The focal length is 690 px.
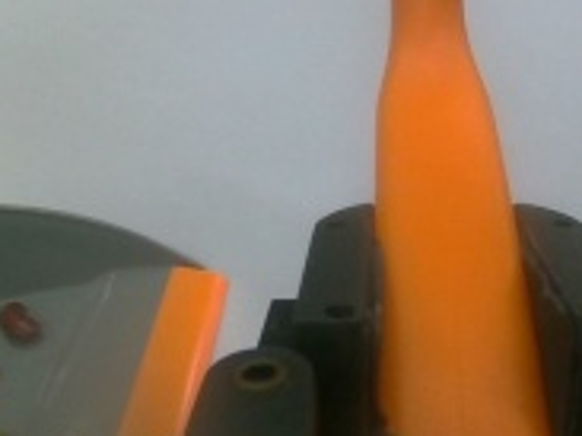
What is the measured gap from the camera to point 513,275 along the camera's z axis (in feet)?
0.298

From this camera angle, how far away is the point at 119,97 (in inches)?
12.00

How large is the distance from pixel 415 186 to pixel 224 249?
13.0 centimetres

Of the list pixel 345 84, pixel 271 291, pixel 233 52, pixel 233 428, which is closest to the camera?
pixel 233 428

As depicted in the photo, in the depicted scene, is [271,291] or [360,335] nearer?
[360,335]

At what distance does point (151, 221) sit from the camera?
0.243m

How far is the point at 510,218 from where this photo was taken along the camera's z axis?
10.3 centimetres

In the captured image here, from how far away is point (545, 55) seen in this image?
0.295 meters

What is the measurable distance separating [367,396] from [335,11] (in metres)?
0.292

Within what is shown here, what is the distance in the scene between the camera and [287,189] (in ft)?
0.815

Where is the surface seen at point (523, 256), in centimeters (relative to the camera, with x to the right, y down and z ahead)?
(3.3, 0.5, 9.4)

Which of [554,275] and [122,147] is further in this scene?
[122,147]

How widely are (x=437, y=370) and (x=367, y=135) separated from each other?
190mm

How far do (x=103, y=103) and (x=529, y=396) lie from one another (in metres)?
0.255

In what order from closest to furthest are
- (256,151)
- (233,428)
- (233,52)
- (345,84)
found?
(233,428)
(256,151)
(345,84)
(233,52)

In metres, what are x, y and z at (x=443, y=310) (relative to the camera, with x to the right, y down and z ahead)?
(0.020, 0.012, 0.088)

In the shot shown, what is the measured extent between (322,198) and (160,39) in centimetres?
14.4

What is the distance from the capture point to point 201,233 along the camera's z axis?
23.6 cm

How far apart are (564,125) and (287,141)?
10.7 centimetres

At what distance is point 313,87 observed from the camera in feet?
0.970

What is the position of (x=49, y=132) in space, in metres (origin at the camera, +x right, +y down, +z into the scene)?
(-0.094, -0.034, 0.290)

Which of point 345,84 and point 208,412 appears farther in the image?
point 345,84

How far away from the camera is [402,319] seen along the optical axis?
89 mm
